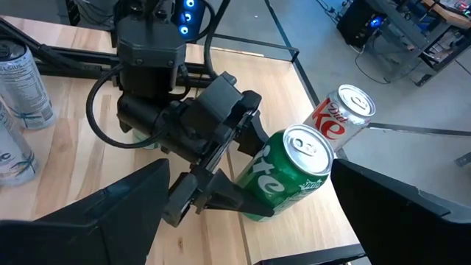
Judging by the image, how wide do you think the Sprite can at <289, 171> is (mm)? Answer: 59 millimetres
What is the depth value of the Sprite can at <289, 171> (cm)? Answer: 20.6 centimetres
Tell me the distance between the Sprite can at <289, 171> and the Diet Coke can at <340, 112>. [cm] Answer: 14.0 centimetres
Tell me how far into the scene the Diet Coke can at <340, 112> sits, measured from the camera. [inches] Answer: 11.8 inches
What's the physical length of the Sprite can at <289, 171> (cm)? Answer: 8.9 centimetres
